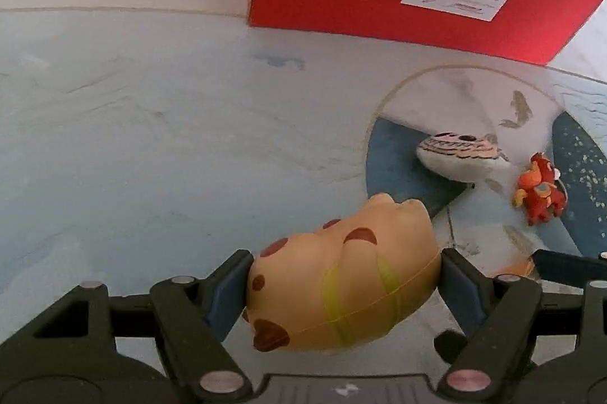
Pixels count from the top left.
<question>If I tell someone to run a cable straight from the camera to one object, which needs less cable, the yellow plush toy seen at column 336, row 286 or the white shell-like oval toy seen at column 457, row 157?</question>
<answer>the yellow plush toy</answer>
<question>Which would a lidar pulse from the camera bounce back from sooner: the yellow plush toy seen at column 336, row 286 or the white shell-like oval toy seen at column 457, row 157?</question>
<answer>the yellow plush toy</answer>
<question>If you crop this photo from the top edge downward, is the yellow plush toy seen at column 336, row 286 the last of the two to be cut away, compared with the white shell-like oval toy seen at column 457, row 157?</question>
<answer>yes</answer>
<question>Should the operator aim the camera further left or right to frame the white shell-like oval toy seen at column 457, row 157 in the middle?</question>
<answer>right</answer>
